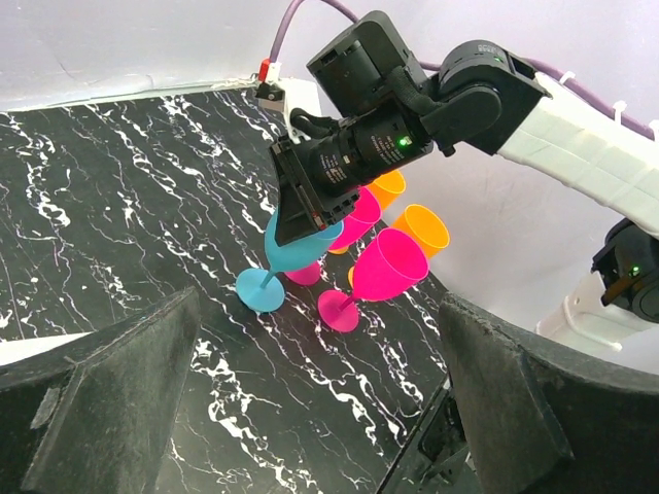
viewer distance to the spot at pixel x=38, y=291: 43 centimeters
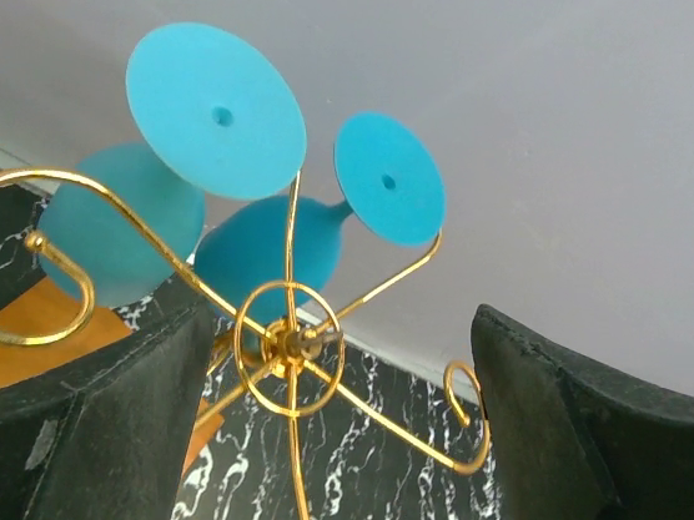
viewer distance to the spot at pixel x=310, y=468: 56 centimeters
